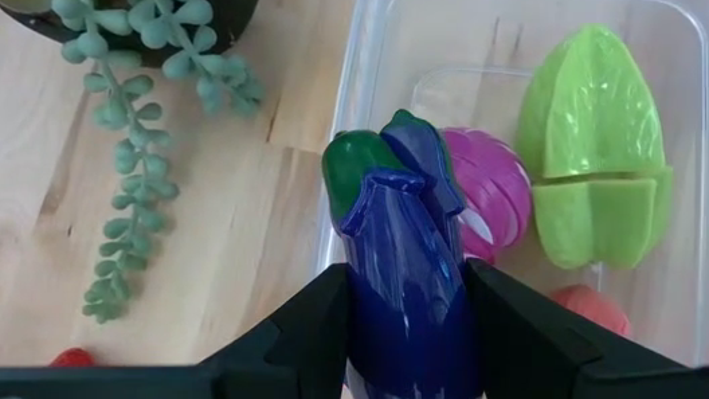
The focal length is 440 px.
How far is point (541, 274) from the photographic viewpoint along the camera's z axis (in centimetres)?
16.4

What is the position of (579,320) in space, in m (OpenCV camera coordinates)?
(0.038, 0.020, 0.071)

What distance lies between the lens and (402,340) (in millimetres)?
88

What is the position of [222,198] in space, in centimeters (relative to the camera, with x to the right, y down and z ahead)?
(-5.7, -0.1, 18.9)

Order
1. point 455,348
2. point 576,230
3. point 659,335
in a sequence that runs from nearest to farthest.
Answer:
point 455,348 → point 576,230 → point 659,335

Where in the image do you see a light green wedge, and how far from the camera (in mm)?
(596, 147), 128 mm

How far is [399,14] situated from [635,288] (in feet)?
0.489

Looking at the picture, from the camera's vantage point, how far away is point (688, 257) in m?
0.162

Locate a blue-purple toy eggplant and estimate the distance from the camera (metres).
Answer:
(403, 274), 0.090 metres

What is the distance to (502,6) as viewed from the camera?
188mm

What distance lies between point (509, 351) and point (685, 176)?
14.0cm

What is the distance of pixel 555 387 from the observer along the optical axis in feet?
0.204

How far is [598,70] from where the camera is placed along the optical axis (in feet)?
0.428

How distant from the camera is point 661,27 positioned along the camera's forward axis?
0.150 metres

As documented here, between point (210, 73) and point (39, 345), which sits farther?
point (39, 345)

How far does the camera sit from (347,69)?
13.4cm

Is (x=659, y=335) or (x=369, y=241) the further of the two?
(x=659, y=335)

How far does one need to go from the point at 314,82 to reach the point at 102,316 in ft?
0.435

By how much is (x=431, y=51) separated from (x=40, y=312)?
204 mm
